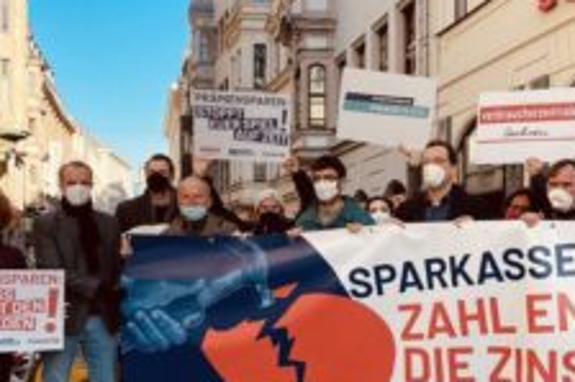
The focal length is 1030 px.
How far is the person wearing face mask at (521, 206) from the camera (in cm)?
684.2
